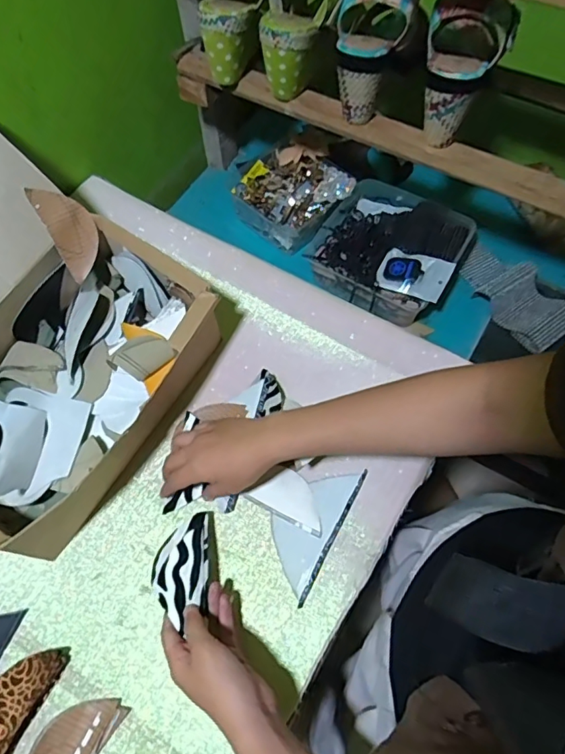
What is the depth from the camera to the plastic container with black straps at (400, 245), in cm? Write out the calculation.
Edges: (324, 221), (451, 284)
True span parallel to the image plane ≈ 21.6 cm
Span in pixels = √((451 - 324)² + (284 - 221)²) = 142 px
Focal length ≈ 500 px
Distance from the camera = focal length × true span / span in pixels = 500 × 21.6 / 142 = 76.1 cm
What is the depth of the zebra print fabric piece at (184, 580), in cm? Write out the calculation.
Edges: (181, 525), (181, 634)
True span parallel to the image plane ≈ 10.6 cm
Span in pixels = 634 - 525 = 109 px
Distance from the camera = focal length × true span / span in pixels = 500 × 10.6 / 109 = 48.6 cm
